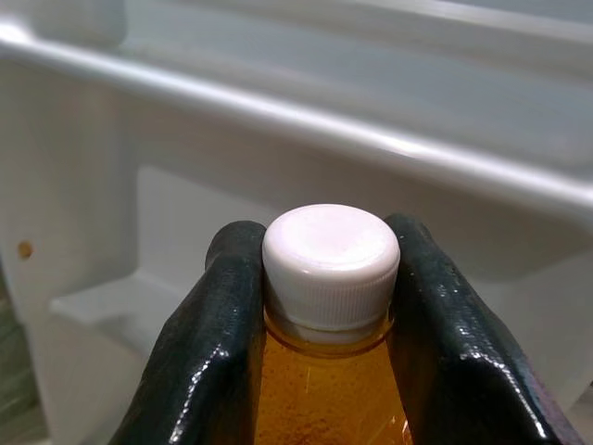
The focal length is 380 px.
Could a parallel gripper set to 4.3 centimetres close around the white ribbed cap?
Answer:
Yep
